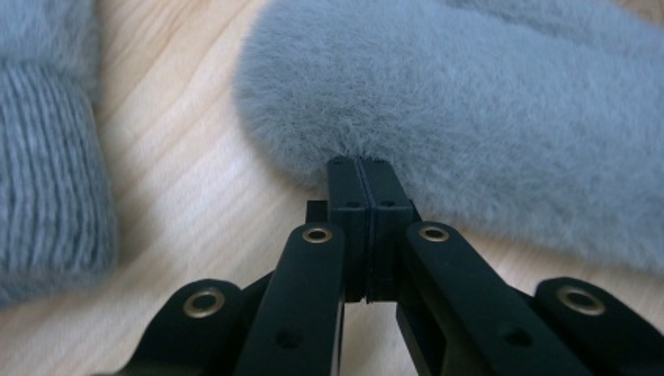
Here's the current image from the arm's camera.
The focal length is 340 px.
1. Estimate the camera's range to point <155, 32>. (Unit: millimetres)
approx. 134 mm
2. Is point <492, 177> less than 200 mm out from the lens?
yes
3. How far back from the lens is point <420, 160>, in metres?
approx. 0.11 m
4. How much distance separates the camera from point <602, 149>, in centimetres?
approx. 11 cm
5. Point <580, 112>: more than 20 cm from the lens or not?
no
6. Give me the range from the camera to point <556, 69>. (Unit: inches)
approx. 5 in
